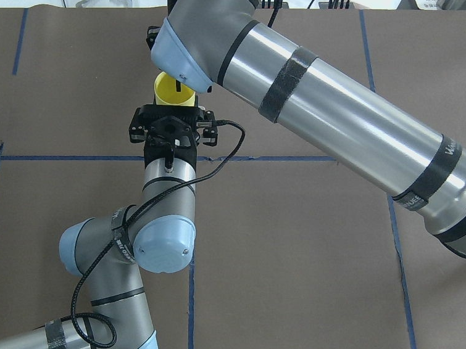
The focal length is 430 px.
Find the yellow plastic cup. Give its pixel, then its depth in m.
(166, 94), 0.739 m
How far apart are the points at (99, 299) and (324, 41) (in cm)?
80.0
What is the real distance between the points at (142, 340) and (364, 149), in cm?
36.7
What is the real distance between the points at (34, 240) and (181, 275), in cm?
29.2
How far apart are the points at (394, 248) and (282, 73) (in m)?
0.55
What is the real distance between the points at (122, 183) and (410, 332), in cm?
61.3
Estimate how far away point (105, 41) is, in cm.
100.6
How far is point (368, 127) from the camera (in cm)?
41.1
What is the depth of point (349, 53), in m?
0.99
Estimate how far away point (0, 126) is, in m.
0.93
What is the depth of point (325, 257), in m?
0.82
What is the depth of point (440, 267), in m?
0.82
